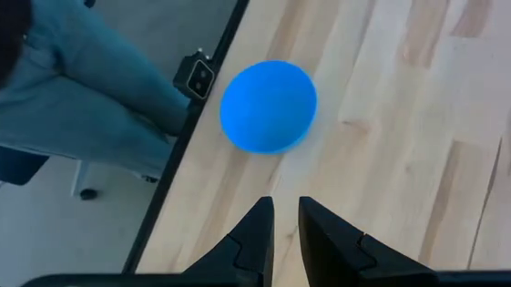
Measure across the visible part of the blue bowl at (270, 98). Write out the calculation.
Physical size ≈ 11.6 cm
Edge pixels: (221, 107), (315, 107)
Size in pixels = 315 − 221 = 94 px
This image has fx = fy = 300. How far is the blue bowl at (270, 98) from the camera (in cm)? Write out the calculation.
Distance = focal length × physical size ÷ size in pixels = 300 × 11.6 ÷ 94 = 37.0 cm
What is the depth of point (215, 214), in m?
0.39
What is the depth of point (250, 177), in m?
0.39
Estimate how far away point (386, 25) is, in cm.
38.2
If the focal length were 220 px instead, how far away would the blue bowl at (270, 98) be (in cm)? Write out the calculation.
Distance = focal length × physical size ÷ size in pixels = 220 × 11.6 ÷ 94 = 27.1 cm
